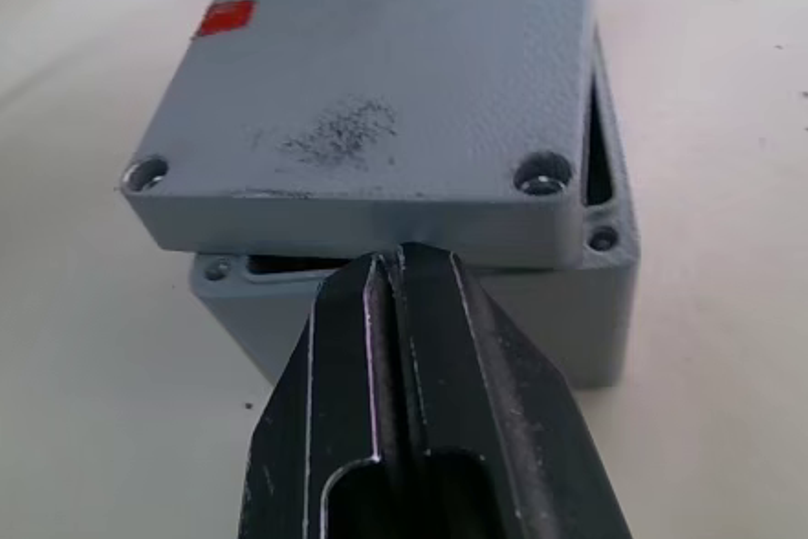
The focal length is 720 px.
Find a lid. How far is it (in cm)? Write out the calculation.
Position in the image: (374, 77)
Opposite edges: (185, 59), (593, 80)
Size in pixels = √((593 - 185)² + (80 - 59)²) = 409 px
Actual size ≈ 6.7 cm
Depth = focal length · actual size / size in pixels = 720 · 6.7 / 409 = 11.8 cm
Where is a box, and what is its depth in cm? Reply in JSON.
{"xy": [567, 305], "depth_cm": 10.7}
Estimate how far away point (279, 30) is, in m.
0.12
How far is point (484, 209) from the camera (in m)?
0.09
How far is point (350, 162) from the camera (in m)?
0.10
